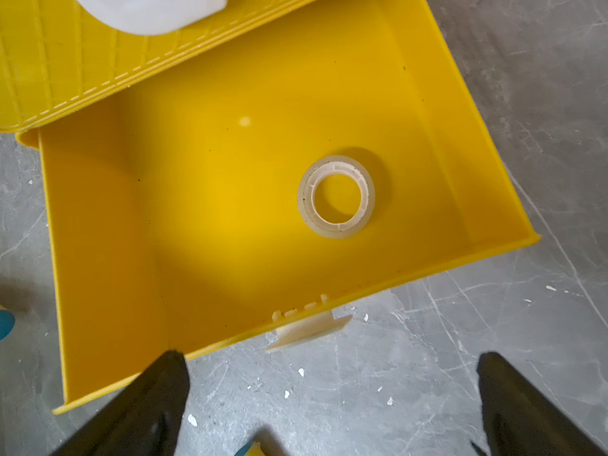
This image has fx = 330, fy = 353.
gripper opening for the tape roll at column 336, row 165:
4.1 centimeters
